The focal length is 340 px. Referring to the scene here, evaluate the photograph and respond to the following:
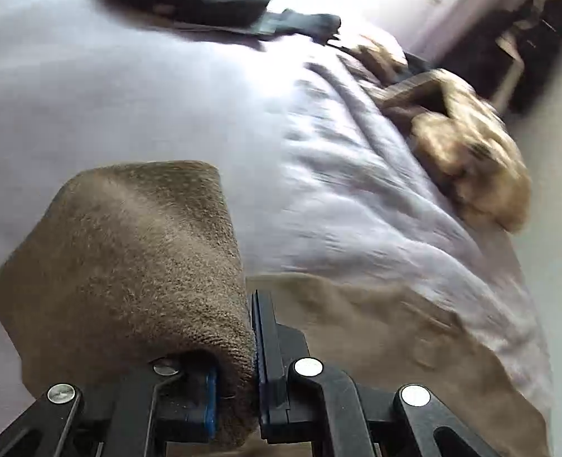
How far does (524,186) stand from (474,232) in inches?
6.56

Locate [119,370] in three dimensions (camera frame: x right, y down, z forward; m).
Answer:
(-0.044, 0.041, 0.083)

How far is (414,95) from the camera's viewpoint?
2.267 feet

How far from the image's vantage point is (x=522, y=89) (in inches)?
50.56

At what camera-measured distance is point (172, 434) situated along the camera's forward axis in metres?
0.06

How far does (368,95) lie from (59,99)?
60.2cm

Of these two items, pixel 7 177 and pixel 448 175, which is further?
pixel 448 175

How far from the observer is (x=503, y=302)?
0.53m

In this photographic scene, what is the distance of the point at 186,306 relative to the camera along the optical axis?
3.31 inches

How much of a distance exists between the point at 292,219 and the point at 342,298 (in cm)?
10.0

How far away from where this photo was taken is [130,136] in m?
0.29

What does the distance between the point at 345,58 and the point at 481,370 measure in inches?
27.78

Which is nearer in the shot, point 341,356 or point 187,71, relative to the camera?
point 341,356

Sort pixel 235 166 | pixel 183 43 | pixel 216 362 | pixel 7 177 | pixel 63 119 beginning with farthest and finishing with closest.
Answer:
pixel 183 43 → pixel 235 166 → pixel 63 119 → pixel 7 177 → pixel 216 362

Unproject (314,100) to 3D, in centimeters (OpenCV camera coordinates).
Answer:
(6.0, -21.3, 54.9)

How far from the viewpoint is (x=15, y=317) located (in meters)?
0.11

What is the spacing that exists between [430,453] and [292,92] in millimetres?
543

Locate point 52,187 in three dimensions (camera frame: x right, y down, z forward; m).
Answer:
(-0.174, -0.030, 0.221)

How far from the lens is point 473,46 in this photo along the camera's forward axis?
132.3 cm

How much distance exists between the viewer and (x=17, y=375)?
153 millimetres

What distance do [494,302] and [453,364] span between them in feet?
0.56

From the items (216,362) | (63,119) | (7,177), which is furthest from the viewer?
(63,119)

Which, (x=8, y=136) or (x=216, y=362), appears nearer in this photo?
(x=216, y=362)
